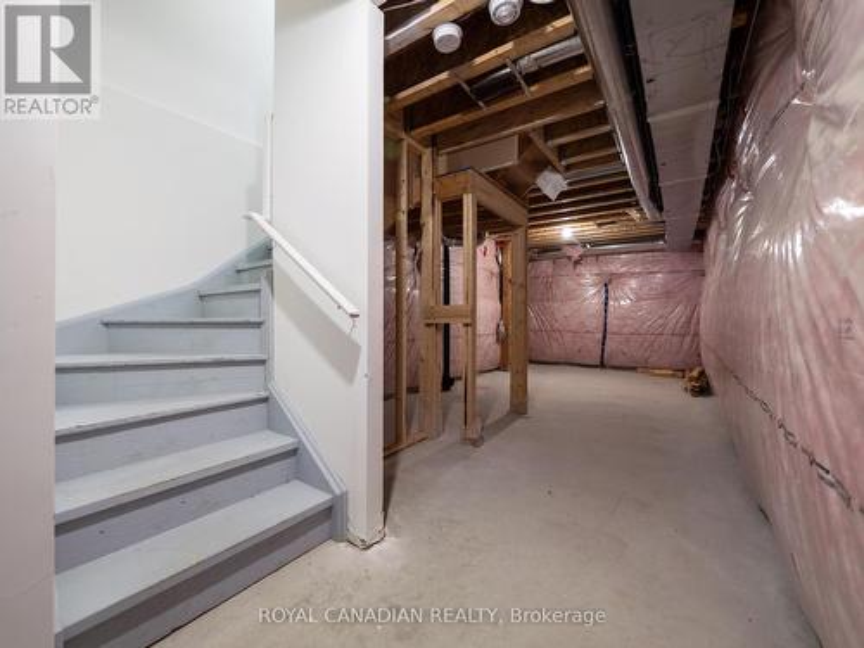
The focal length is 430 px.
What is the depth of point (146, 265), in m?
2.377
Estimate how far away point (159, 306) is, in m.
2.401
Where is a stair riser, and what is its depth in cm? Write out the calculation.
Pixel: (165, 510)
Endpoints: (56, 550), (294, 463)
Size in the image = sqrt((294 - 56)^2 + (550 - 463)^2) = 253 px
Physical size ≈ 82.6 cm
Distance = focal length * physical size / size in the image = 430 * 82.6 / 253 = 140.4 cm
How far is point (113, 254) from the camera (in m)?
2.255
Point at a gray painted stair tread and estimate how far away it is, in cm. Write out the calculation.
Pixel: (177, 553)
Endpoints: (59, 609), (322, 491)
Size in the image = sqrt((322 - 59)^2 + (609 - 491)^2) = 288 px
Physical size ≈ 87.3 cm
Distance = focal length * physical size / size in the image = 430 * 87.3 / 288 = 130.3 cm
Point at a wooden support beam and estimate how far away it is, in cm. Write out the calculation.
Pixel: (401, 311)
Endpoints: (398, 450), (405, 139)
Size in the image = sqrt((405 - 398)^2 + (450 - 139)^2) = 311 px
Physical size ≈ 194.6 cm
Distance = focal length * physical size / size in the image = 430 * 194.6 / 311 = 269.1 cm
